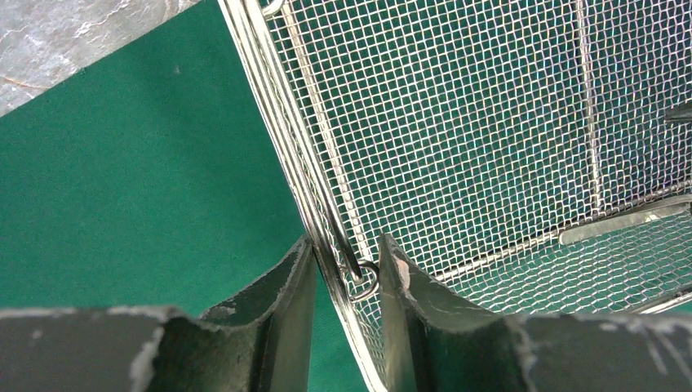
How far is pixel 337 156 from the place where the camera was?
187 mm

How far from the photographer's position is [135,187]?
0.583 ft

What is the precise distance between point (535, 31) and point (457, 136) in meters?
0.071

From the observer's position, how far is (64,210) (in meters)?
0.175

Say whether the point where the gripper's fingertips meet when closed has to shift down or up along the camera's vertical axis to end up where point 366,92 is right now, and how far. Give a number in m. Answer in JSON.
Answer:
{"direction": "up", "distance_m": 0.073}

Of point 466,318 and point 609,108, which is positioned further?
point 609,108

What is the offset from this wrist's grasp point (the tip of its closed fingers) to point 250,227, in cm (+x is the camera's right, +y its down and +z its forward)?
(-5.3, -0.2, 4.3)

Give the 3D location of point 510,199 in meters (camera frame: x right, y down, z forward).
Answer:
(0.096, 0.002, 0.212)

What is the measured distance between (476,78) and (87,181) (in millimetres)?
208

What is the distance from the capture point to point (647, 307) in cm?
18.9

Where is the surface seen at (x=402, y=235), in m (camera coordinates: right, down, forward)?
(0.030, 0.022, 0.205)

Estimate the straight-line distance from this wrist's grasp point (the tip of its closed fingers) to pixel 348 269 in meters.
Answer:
0.018

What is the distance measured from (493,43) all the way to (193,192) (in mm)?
178

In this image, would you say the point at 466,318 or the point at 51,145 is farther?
the point at 51,145

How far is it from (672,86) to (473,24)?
0.139m

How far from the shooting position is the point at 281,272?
0.101 metres

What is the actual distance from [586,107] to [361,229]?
0.151 m

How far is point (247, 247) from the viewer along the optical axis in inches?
7.68

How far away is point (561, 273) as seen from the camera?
0.741ft

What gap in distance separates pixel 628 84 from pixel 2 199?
0.342m

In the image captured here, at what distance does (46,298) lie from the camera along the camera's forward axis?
184 millimetres

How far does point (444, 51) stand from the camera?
18.4 cm

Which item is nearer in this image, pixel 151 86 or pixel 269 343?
pixel 269 343

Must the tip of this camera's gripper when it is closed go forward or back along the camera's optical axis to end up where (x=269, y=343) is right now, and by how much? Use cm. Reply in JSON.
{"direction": "back", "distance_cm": 9.6}

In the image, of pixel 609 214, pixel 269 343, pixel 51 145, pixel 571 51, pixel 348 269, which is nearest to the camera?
pixel 269 343

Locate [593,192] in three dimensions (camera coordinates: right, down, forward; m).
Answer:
(0.154, -0.003, 0.223)

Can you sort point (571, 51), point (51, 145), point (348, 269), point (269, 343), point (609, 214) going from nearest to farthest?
point (269, 343), point (348, 269), point (51, 145), point (571, 51), point (609, 214)
